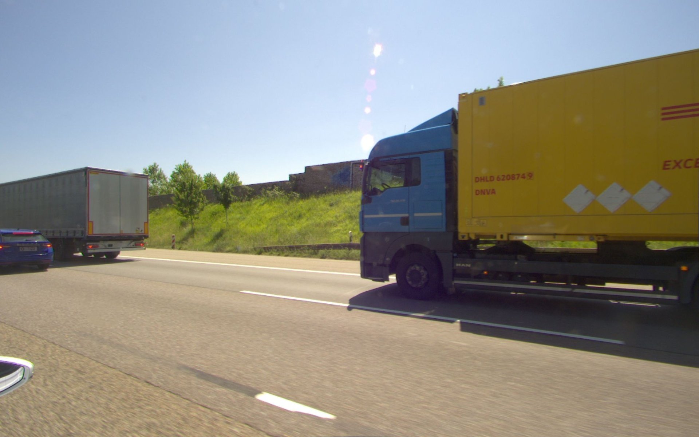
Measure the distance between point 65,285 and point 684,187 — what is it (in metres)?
13.3

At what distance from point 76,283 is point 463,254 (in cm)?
1026

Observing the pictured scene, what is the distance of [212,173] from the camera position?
75.9m

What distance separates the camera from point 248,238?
26.8m

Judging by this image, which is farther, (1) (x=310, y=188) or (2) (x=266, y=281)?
(1) (x=310, y=188)

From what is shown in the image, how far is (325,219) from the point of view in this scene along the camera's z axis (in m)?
24.5

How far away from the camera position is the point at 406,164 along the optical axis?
912 cm

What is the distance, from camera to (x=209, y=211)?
36293 mm

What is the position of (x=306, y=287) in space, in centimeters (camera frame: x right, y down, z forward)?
(-111, 153, 916)

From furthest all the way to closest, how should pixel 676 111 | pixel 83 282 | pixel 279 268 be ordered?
pixel 279 268
pixel 83 282
pixel 676 111

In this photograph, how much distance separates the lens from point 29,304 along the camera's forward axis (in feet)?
23.2

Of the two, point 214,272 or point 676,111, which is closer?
point 676,111

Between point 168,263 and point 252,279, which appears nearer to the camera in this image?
point 252,279

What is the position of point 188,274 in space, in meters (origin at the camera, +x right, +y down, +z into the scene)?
(-5.28, 1.56, 11.72)

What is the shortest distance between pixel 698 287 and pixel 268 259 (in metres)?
15.5

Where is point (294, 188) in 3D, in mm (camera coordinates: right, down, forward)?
(-5022, -3211, 32423)

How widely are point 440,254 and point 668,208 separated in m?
3.77

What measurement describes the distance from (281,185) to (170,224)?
1438cm

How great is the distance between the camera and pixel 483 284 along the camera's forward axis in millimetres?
6678

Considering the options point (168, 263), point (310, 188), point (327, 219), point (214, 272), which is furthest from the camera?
point (310, 188)

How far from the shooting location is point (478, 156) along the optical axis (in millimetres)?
6751

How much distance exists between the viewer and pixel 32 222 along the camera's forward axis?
18.2 m

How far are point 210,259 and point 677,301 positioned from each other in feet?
54.4
